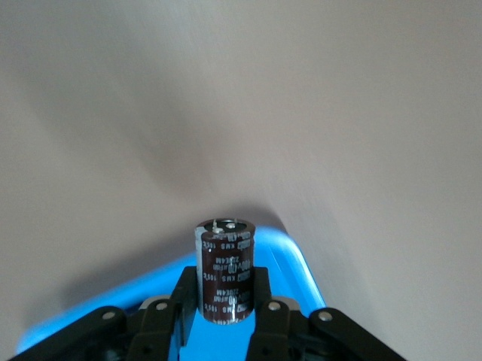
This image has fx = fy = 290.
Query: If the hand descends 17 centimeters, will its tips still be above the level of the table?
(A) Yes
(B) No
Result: B
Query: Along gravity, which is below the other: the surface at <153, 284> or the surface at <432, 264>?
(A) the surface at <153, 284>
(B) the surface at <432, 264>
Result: B
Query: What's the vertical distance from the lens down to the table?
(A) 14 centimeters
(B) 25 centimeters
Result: B
